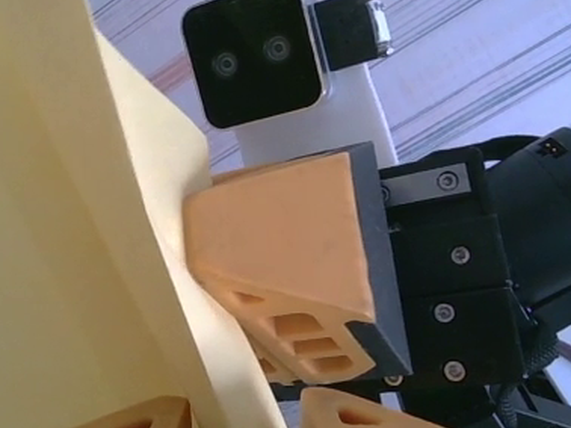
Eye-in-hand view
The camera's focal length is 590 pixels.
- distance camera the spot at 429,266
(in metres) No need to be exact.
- 0.17 metres.
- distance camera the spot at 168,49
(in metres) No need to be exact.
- 0.70 metres.
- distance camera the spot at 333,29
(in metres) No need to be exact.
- 0.19 metres.
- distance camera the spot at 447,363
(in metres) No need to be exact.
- 0.16 metres.
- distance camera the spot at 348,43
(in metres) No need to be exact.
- 0.19 metres.
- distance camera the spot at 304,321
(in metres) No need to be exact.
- 0.12 metres.
